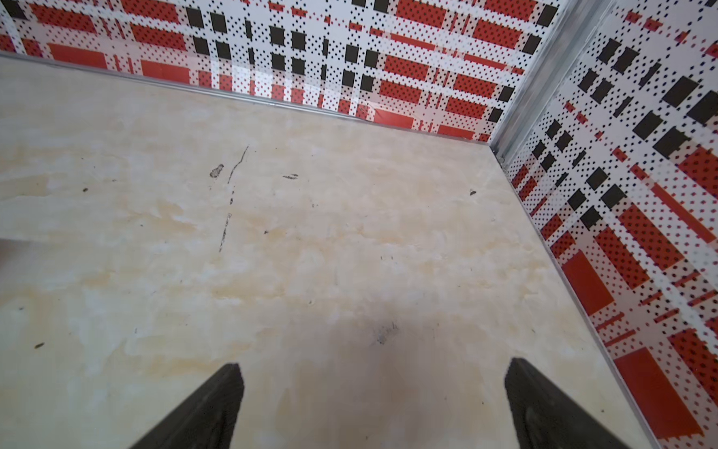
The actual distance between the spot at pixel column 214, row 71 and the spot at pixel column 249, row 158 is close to 0.21 metres.
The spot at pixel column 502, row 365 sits 0.21 metres from the camera.
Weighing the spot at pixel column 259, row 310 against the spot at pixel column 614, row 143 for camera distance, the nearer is the spot at pixel column 259, row 310.
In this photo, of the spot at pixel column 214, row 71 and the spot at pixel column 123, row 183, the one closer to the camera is the spot at pixel column 123, row 183.
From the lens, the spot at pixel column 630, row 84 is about 0.30 metres away.
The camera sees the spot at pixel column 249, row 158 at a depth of 0.32 metres.
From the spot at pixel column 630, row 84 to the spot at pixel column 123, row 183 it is 0.54 metres.
